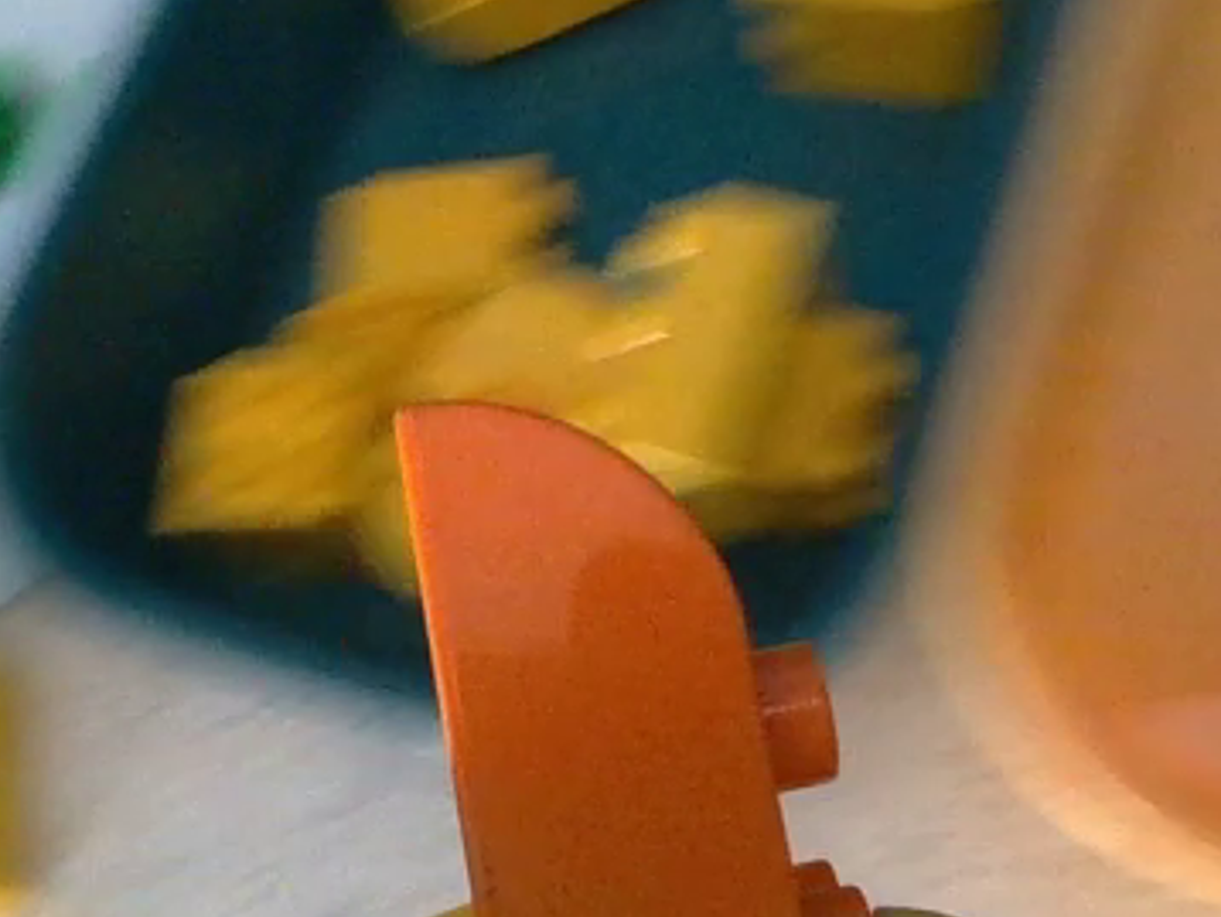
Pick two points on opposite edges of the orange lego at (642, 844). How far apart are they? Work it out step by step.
True span: about 1.9 cm
Endpoints: (467, 873), (783, 822)
Span in pixels = sqrt((783 - 467)^2 + (873 - 822)^2) = 320 px
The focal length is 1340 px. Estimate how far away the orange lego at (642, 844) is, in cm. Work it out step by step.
Distance from the camera = focal length * true span / span in pixels = 1340 * 1.9 / 320 = 8.0 cm
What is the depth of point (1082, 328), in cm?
24.5
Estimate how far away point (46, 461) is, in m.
0.223
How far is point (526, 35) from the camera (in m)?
0.305
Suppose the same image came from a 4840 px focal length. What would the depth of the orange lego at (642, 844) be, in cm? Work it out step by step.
Distance from the camera = focal length * true span / span in pixels = 4840 * 1.9 / 320 = 28.7 cm
